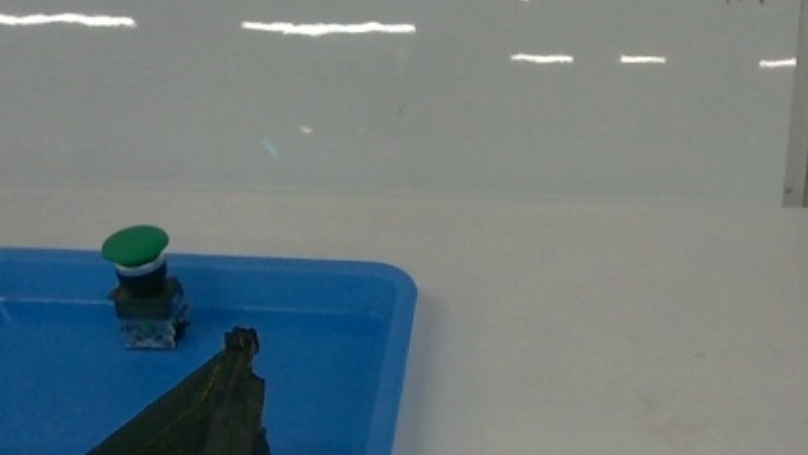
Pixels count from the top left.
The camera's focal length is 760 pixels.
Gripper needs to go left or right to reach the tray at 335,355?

left

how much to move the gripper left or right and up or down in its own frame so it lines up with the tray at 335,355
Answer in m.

0.122 to the left, 0.262 down

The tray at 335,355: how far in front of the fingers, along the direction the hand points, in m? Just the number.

0.300

